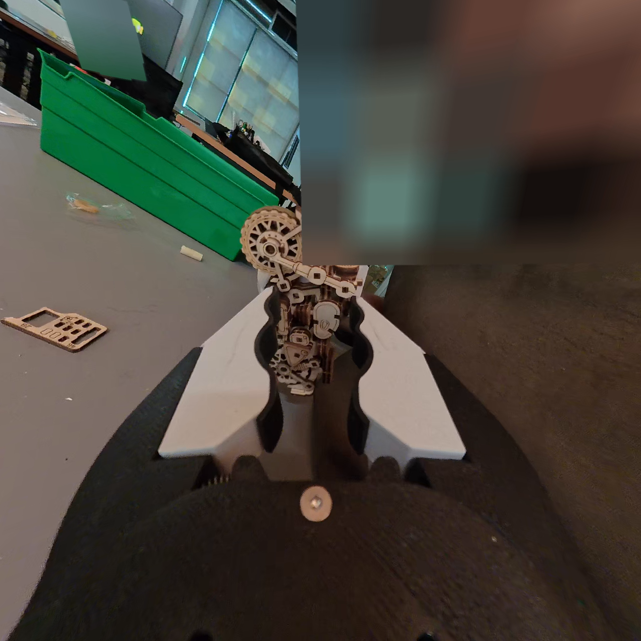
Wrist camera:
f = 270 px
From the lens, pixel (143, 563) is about 4.3 cm away.
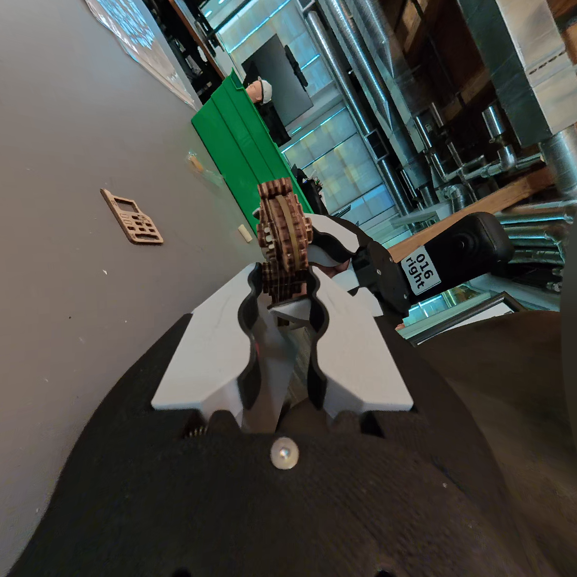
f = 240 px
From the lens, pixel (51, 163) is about 13.1 cm away.
